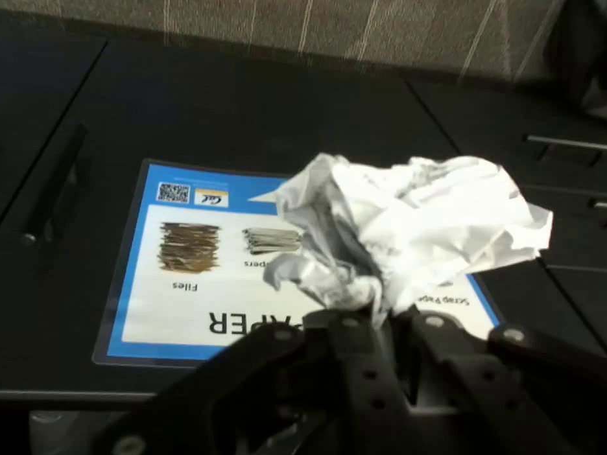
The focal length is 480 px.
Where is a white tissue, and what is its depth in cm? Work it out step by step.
Location: (414, 224)
Edges: (302, 239), (547, 242)
Span in the image = √((547 − 302)² + (242 − 239)²) = 245 px
Physical span ≈ 7.3 cm
Depth = focal length × physical span ÷ span in the image = 480 × 7.3 ÷ 245 = 14.3 cm
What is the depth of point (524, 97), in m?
0.809
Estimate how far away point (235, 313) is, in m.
0.324
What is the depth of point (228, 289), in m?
0.340
